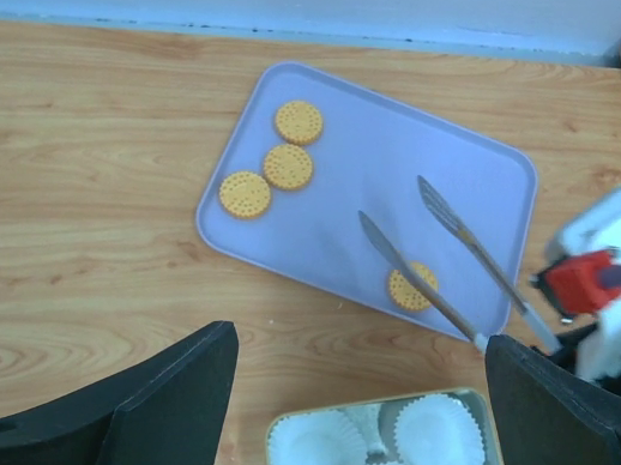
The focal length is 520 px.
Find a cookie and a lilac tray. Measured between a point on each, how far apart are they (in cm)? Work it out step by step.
Cookie: at (297, 116), depth ~ 52.0 cm
Lilac tray: at (385, 143), depth ~ 53.9 cm
Difference in the image plane ~ 9.1 cm
Depth difference = 53.9 - 52.0 = 1.9 cm
Total distance = sqrt(difference in the image plane**2 + depth difference**2) = sqrt(9.1**2 + 1.9**2) = 9.3 cm
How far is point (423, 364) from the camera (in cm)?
47.9
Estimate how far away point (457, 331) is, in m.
0.489
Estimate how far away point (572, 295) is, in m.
0.196
